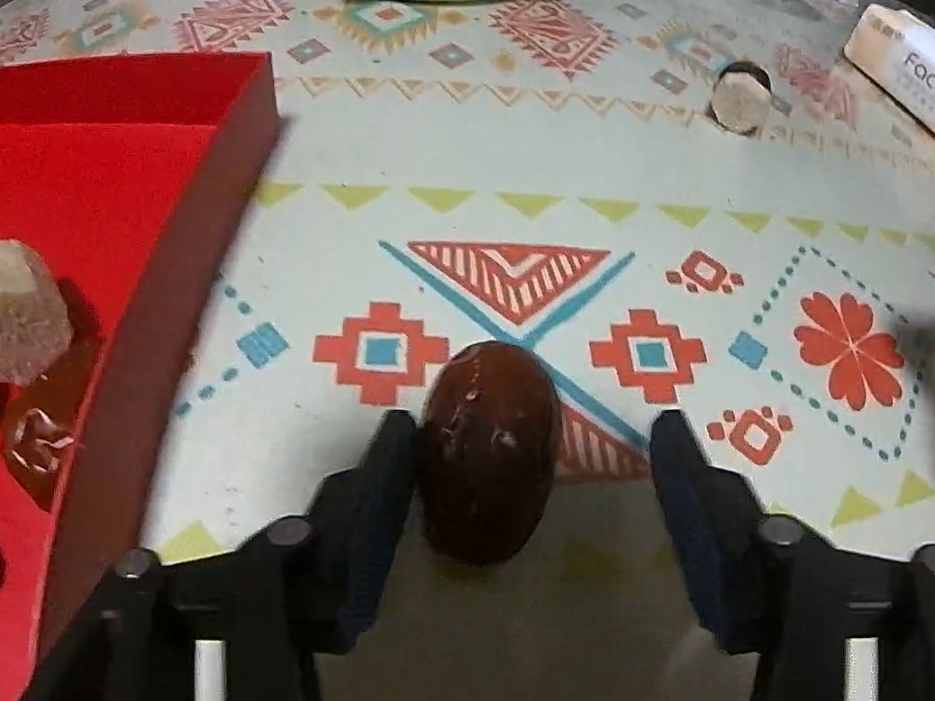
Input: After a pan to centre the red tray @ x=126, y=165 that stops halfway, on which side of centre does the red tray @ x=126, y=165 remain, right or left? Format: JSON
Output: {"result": "left"}
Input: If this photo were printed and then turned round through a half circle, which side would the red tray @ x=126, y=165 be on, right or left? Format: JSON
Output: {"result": "right"}
